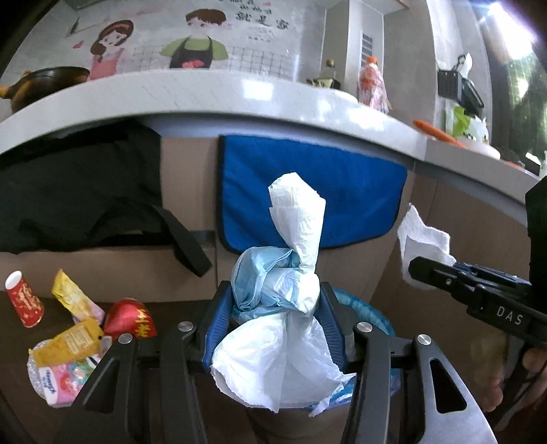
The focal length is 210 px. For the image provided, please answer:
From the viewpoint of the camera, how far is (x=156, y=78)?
0.518 ft

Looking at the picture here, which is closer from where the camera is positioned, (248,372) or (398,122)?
(248,372)

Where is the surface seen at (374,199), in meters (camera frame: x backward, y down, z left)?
(-0.349, -0.057, -0.182)

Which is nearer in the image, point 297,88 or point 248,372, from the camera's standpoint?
point 248,372

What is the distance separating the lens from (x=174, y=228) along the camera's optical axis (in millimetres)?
240

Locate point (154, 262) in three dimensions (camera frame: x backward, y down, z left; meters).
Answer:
(-0.276, 0.049, 0.180)

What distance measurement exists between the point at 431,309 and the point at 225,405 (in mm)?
440

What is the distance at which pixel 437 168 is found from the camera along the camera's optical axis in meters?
0.333

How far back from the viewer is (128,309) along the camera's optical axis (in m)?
0.214

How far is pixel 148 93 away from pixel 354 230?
0.379m

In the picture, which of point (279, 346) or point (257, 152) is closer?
point (279, 346)

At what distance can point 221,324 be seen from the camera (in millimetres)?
84

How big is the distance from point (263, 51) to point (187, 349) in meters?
0.937

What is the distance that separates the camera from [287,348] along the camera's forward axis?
98 millimetres

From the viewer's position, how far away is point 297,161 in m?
0.271

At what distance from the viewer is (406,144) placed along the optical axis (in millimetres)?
311

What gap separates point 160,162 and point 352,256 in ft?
1.257
